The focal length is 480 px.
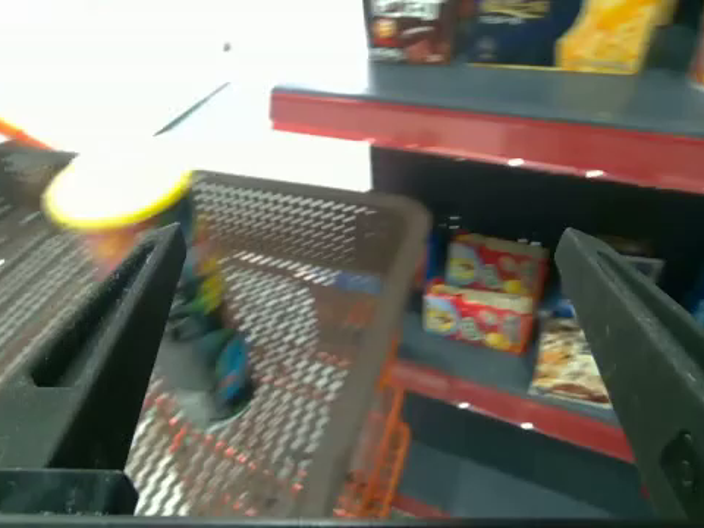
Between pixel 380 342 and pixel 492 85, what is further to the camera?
pixel 492 85

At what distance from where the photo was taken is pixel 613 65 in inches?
18.47

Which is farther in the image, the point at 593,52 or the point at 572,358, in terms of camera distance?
the point at 572,358

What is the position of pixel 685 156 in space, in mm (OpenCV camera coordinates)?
(266, -86, 391)

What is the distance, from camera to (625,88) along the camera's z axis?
45.1cm

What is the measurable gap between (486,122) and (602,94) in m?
0.114

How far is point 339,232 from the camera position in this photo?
0.449 meters

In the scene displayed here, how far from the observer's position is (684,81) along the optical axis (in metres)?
0.454

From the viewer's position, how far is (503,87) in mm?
470

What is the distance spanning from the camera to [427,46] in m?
0.503

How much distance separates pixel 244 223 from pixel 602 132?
32.9cm

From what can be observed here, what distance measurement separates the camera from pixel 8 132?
52.0 centimetres

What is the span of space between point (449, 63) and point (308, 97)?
0.155m

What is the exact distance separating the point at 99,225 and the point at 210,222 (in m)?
0.279

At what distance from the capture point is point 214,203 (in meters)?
0.469

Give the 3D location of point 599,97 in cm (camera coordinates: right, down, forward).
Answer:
(22.5, -15.2, 44.6)

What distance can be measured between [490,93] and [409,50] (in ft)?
0.345

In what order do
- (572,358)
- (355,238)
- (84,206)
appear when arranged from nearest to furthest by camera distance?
(84,206), (355,238), (572,358)

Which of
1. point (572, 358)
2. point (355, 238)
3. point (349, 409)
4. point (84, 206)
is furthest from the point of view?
point (572, 358)

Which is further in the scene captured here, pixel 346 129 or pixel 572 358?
pixel 572 358

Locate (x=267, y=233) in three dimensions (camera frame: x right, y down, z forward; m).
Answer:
(-0.083, -0.029, 0.469)

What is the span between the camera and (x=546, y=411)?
2.269ft

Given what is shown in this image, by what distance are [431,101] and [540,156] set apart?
112 millimetres
